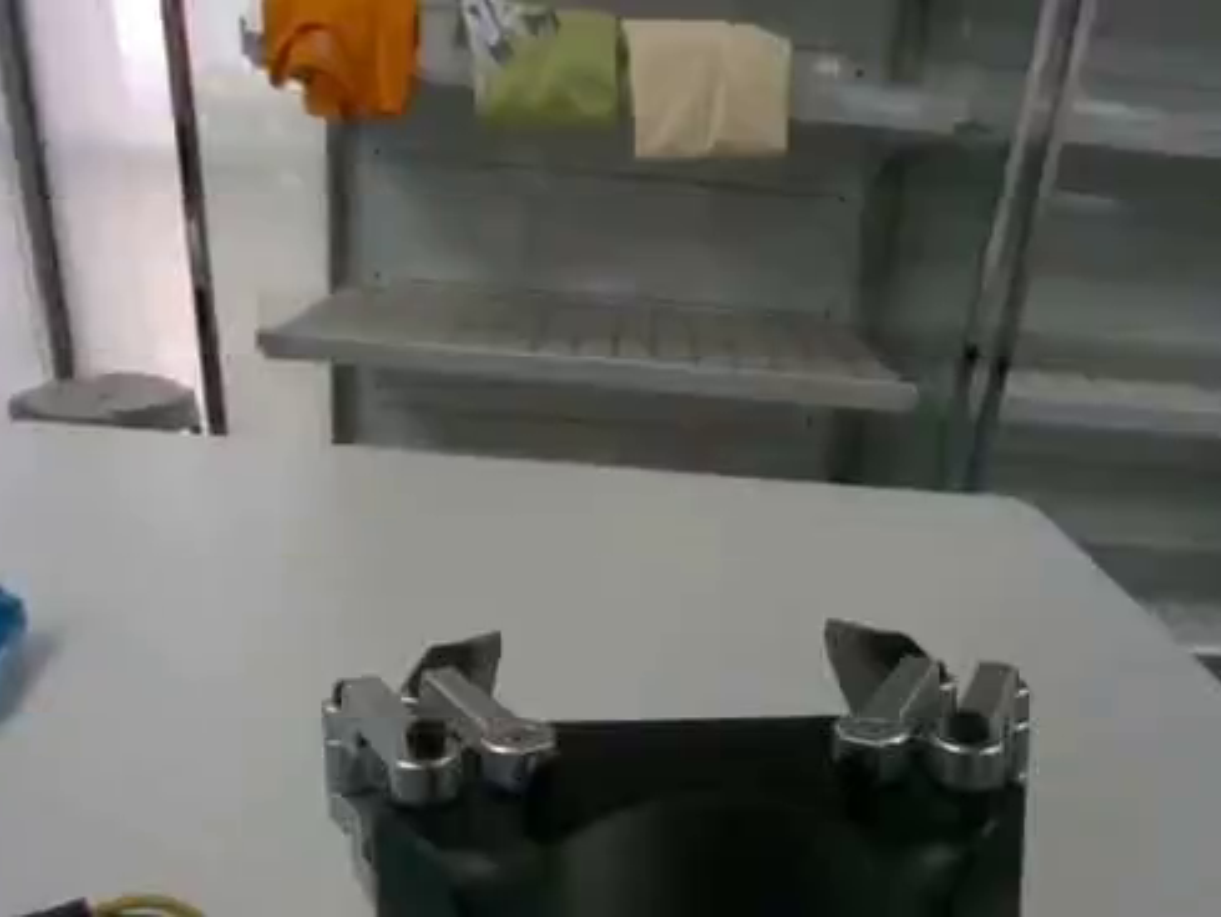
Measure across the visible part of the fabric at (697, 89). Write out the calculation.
Physical size ≈ 19.0 cm
Edge pixels: (631, 89), (788, 89)
Size in pixels = 788 - 631 = 157 px
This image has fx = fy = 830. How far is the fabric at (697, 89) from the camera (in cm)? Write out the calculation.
Distance = focal length · physical size / size in pixels = 830 · 19.0 / 157 = 100.4 cm
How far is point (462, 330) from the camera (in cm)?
119.0
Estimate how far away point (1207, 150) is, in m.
0.997
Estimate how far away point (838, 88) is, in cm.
101.9
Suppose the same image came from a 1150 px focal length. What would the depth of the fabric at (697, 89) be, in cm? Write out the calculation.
Distance = focal length · physical size / size in pixels = 1150 · 19.0 / 157 = 139.2 cm
